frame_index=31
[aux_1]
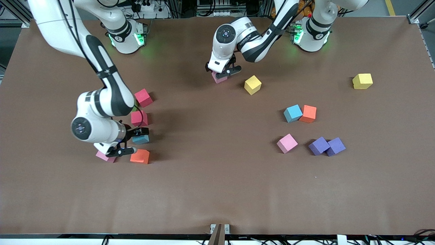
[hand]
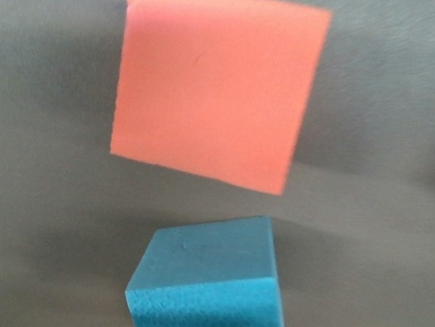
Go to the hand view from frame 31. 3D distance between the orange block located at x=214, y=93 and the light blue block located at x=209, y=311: 7.8 cm
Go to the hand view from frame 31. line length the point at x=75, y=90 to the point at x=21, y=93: 2.9 cm
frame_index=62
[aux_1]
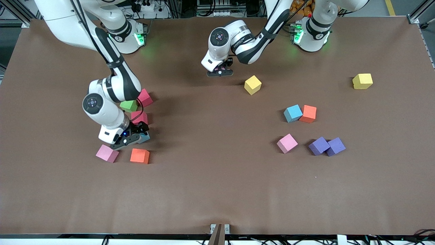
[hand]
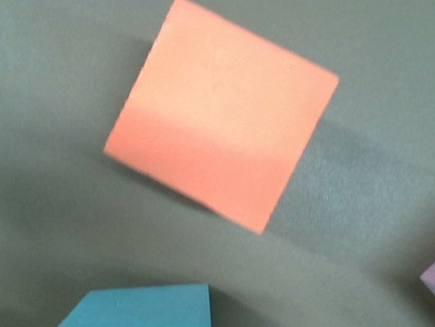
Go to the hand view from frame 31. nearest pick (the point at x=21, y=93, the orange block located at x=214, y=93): the orange block located at x=214, y=93
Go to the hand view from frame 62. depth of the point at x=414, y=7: 20.3 cm
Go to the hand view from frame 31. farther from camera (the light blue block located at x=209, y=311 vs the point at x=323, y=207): the point at x=323, y=207
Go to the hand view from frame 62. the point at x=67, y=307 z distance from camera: 19.3 cm
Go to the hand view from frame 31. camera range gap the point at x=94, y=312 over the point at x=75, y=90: 3.3 cm
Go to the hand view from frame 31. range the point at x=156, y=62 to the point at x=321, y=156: 9.7 cm
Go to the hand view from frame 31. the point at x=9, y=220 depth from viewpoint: 21.9 cm
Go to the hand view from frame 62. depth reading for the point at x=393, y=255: 20.0 cm
